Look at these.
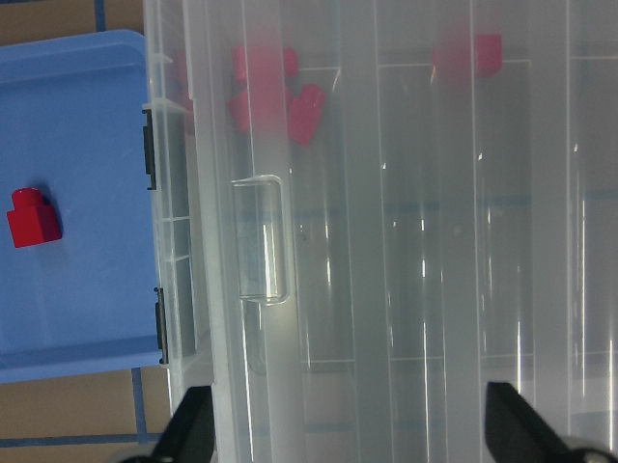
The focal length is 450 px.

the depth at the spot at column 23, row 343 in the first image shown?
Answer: Roughly 484 millimeters
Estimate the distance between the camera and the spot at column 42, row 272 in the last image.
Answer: Roughly 476 millimeters
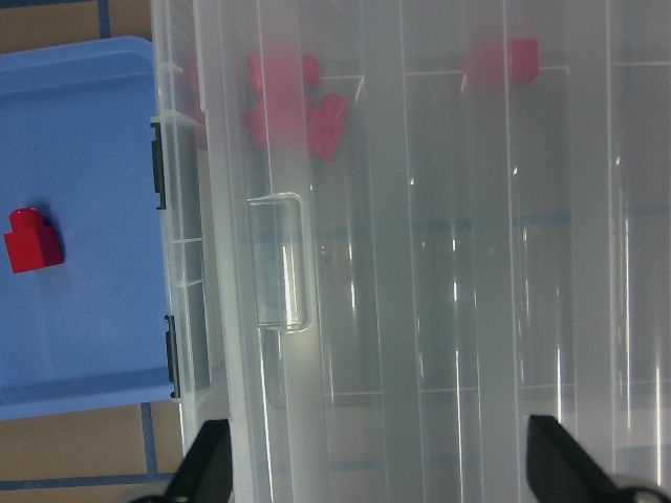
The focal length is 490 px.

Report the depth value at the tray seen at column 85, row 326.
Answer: Roughly 478 millimeters
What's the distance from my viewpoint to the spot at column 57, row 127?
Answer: Roughly 460 millimeters
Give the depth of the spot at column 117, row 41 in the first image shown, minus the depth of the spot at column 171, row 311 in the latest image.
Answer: 122 millimeters
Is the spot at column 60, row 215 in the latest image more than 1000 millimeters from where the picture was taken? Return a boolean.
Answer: False
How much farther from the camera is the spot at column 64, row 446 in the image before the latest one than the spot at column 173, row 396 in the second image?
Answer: 186 millimeters
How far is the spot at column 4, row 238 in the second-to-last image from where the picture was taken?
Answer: Roughly 474 millimeters
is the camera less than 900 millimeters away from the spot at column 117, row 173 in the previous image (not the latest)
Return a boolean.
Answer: True
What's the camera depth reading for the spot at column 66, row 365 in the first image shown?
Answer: Roughly 461 millimeters
